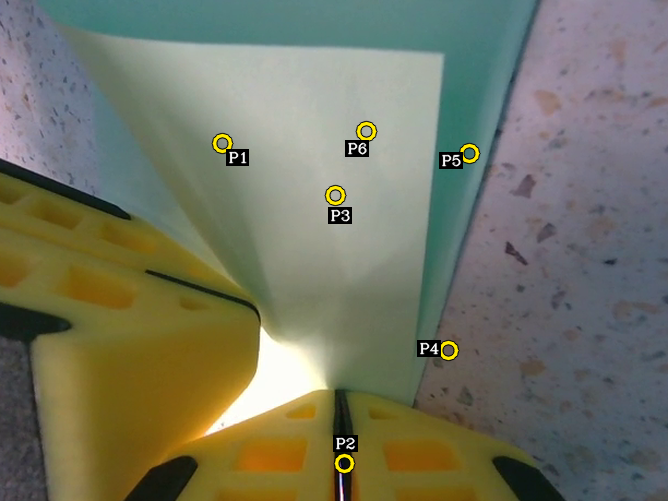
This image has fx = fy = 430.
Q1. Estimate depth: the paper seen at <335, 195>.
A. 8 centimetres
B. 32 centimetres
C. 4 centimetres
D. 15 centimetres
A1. A

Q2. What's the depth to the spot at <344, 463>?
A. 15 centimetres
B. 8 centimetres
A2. B

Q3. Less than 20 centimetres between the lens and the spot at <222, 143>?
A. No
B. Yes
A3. B

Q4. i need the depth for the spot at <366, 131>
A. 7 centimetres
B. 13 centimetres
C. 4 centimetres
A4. A

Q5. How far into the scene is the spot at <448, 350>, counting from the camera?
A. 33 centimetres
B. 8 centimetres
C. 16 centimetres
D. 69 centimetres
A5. B

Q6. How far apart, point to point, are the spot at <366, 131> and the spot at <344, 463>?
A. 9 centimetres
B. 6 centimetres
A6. B

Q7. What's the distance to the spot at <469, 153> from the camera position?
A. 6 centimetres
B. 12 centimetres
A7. A

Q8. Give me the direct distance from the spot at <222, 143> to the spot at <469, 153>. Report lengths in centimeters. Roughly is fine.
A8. 5 centimetres.

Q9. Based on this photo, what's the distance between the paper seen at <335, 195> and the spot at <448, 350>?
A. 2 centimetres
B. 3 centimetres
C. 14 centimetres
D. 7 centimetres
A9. B

